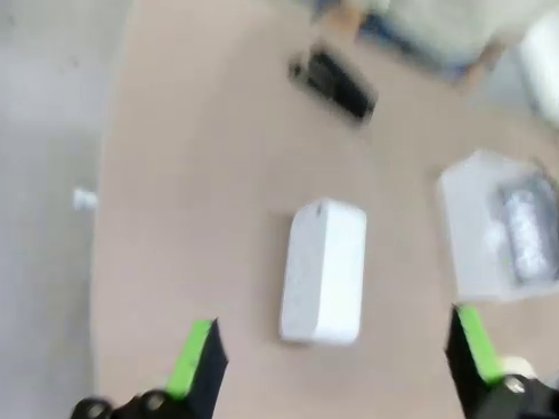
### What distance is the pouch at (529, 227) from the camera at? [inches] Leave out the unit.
25.3

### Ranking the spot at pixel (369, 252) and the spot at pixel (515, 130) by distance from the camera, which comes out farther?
spot at pixel (515, 130)

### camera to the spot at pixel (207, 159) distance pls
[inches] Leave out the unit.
16.4

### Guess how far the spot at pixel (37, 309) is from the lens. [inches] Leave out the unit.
39.3

